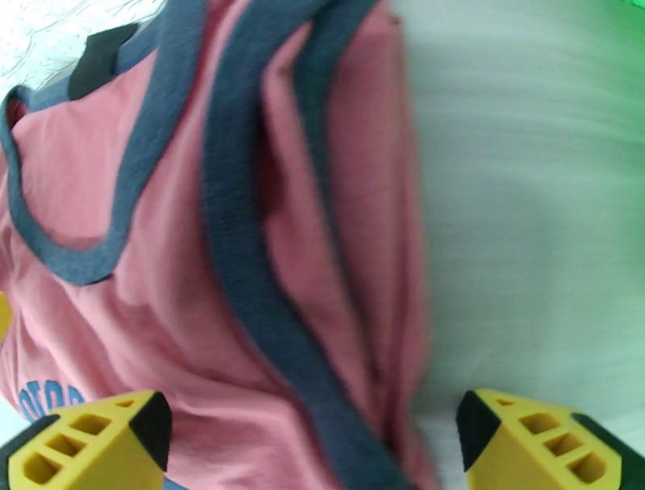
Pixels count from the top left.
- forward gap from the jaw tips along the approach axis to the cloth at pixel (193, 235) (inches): 1.2
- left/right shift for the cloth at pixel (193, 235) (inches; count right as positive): -1.6
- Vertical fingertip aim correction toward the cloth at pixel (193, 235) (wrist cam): up
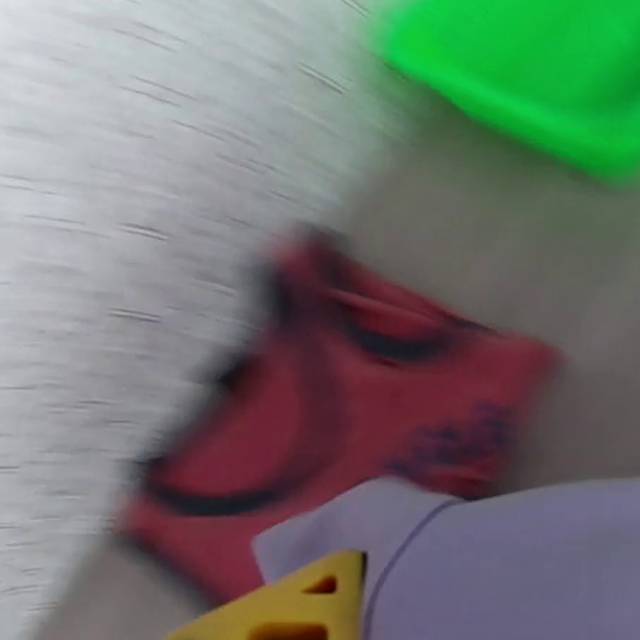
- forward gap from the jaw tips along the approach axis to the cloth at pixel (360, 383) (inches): 11.1
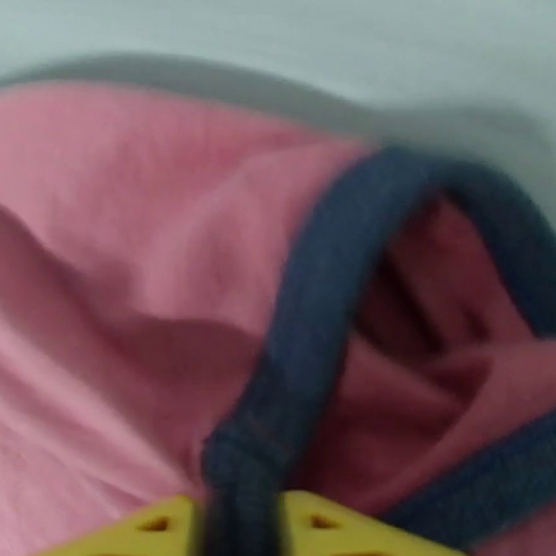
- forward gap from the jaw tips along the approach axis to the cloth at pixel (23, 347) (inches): 2.1
